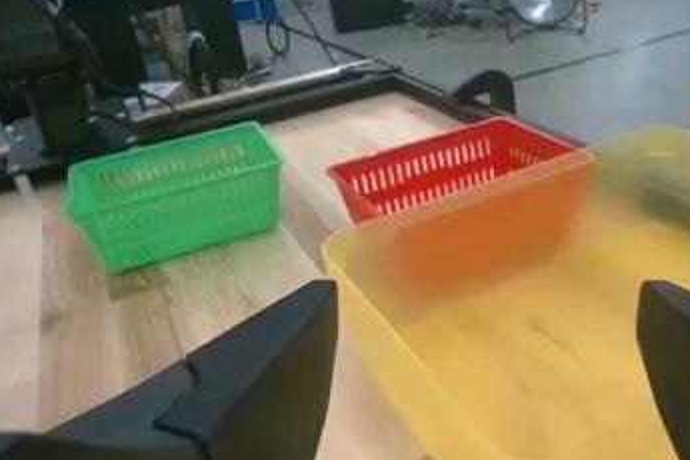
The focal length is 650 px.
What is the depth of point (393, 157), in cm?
47.4
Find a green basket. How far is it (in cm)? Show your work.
Pixel: (167, 199)
Edge pixels: (78, 222), (278, 173)
Apparent size = √((278 - 78)² + (222 - 173)²) = 206 px
True size ≈ 14.0 cm
Distance = focal length · true size / apparent size = 650 · 14.0 / 206 = 44.2 cm
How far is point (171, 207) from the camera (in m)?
0.464
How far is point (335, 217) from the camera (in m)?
0.515
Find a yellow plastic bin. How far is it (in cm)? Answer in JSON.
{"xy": [499, 355], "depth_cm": 34.6}
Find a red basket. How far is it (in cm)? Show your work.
Pixel: (419, 171)
Edge pixels: (343, 195), (546, 135)
Apparent size = √((546 - 343)² + (195 - 135)²) = 212 px
True size ≈ 15.4 cm
Distance = focal length · true size / apparent size = 650 · 15.4 / 212 = 47.2 cm
